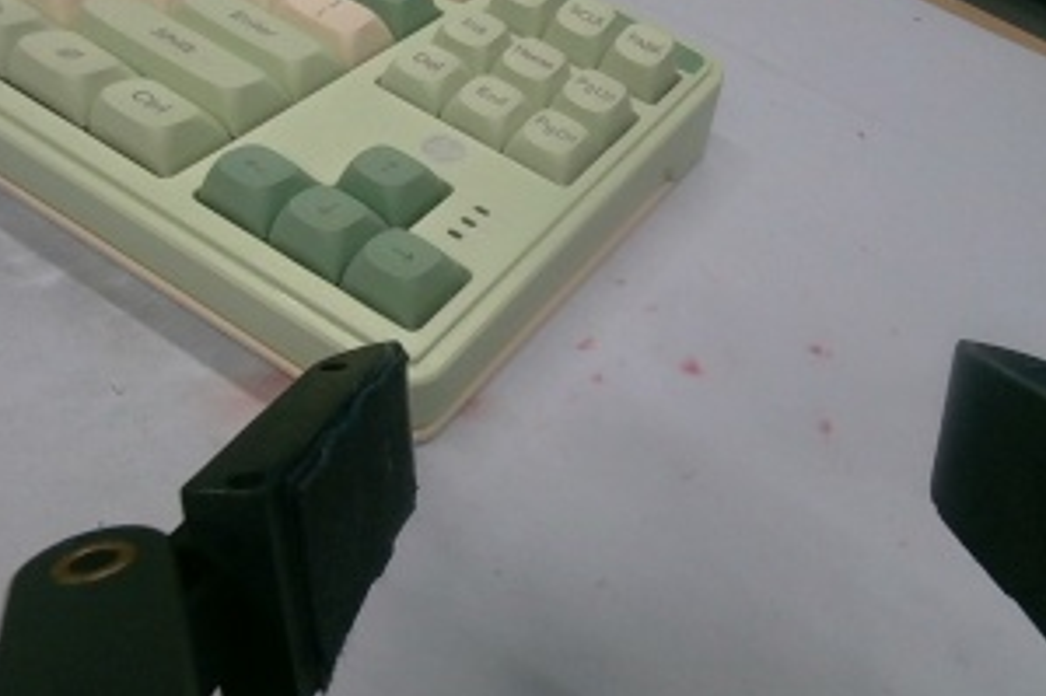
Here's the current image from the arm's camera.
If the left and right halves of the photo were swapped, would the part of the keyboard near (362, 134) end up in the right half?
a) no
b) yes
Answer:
b) yes
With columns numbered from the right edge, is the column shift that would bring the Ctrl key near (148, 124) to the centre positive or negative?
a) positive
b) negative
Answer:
b) negative
